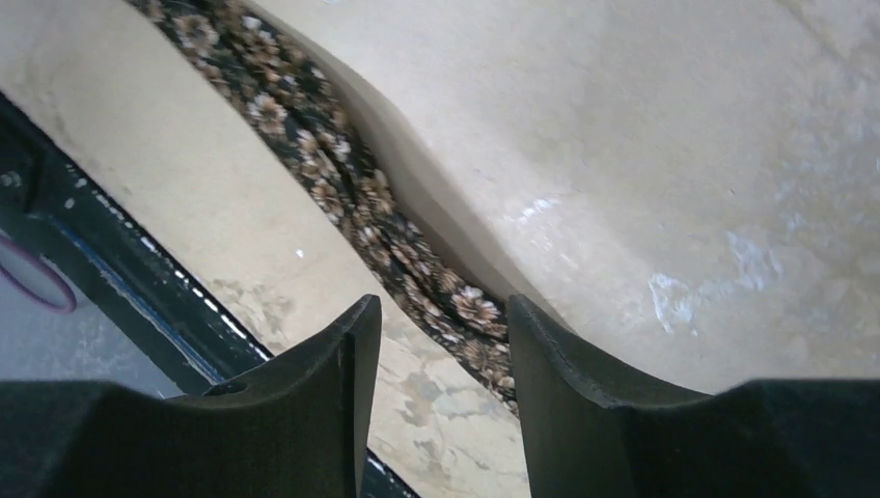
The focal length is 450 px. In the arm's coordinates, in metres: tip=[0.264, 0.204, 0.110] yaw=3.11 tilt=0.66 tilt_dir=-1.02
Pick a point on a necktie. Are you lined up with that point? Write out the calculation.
Necktie: at (342, 176)
Spot straight below the gripper: (520, 223)
Error right in the image: about -0.100 m
Error up in the image: about 0.020 m
Image right, in the arm's axes = (cos(yaw), sin(yaw)) = (cos(3.11), sin(3.11)) = (-1.000, 0.032)
Image up, in the arm's axes = (-sin(yaw), cos(yaw)) = (-0.032, -1.000)
Move = error right * image right + error up * image up = -0.100 * (-1.000, 0.032) + 0.020 * (-0.032, -1.000) = (0.099, -0.023) m
Target = tip + move = (0.264, 0.204) + (0.099, -0.023) = (0.363, 0.181) m
Length of the move = sqrt(0.099^2 + (-0.023)^2) = 0.102 m
Lined up (within 0.02 m)? 0.102 >= 0.02, so no
